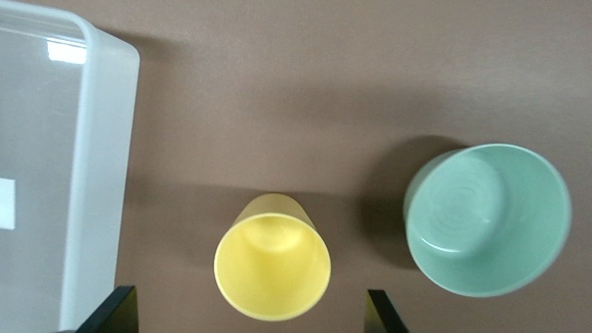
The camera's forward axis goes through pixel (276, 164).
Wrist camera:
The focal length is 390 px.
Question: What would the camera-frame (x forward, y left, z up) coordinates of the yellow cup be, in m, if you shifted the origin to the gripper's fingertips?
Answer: [0.163, -0.006, -0.023]

